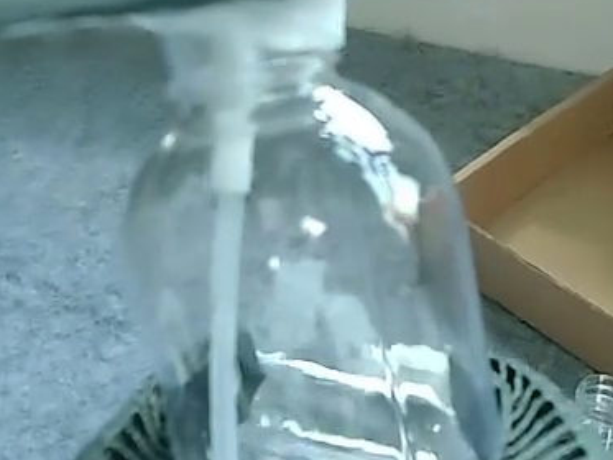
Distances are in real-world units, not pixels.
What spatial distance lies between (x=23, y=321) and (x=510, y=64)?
0.337 metres

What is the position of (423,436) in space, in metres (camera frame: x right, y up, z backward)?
(0.016, -0.028, -0.100)

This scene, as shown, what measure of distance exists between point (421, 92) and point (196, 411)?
40.5 centimetres

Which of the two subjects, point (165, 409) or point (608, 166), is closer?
point (165, 409)

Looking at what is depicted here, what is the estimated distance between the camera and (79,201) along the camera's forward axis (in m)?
0.440

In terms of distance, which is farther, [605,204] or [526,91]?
[526,91]

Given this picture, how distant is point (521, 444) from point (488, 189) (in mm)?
283

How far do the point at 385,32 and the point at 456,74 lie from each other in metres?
0.073

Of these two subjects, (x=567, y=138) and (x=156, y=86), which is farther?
(x=156, y=86)

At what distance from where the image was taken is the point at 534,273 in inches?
11.82

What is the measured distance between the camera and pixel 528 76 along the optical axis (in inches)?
18.92

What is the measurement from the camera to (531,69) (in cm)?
48.5

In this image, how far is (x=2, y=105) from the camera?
1.748 feet

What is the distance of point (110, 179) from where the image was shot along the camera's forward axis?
45.2cm

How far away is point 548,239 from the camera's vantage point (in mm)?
362

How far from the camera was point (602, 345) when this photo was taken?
0.940 feet

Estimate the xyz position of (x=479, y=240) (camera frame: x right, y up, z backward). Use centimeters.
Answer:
(7.6, -0.5, -32.3)

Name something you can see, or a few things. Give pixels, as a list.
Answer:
- clear bottle [308, 230]
